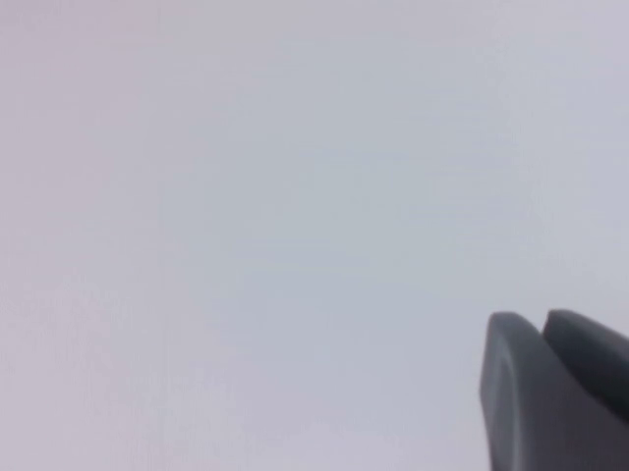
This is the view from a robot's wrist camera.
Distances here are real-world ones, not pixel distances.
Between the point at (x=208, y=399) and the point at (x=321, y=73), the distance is 14.0 in.
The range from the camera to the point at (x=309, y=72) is 23.2 in.
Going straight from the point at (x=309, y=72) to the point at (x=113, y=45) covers 8.1 in.
